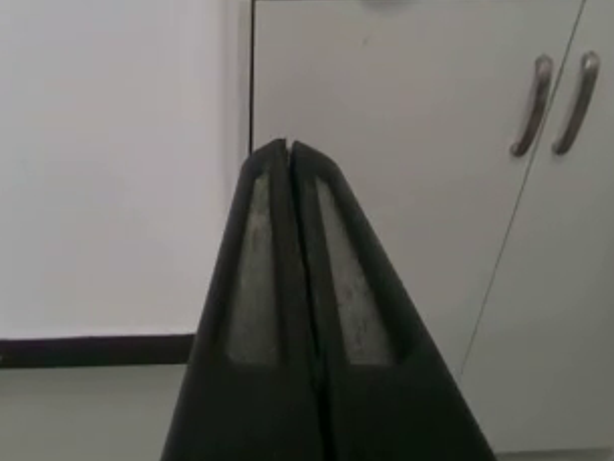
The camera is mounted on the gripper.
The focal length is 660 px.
Input: Tell me how far into the scene the spot at (137,337) sits, measured from the camera. In cm, please.
Output: 97.0
Input: Estimate how far from the lens the spot at (176,244) is. In cm, please.
Output: 87.0
Input: How far does the spot at (15,319) lie from the point of view of this shot in cm?
Output: 91.6
Input: Q: distance between the spot at (462,131) and the spot at (137,337) in cm?
Output: 63.6
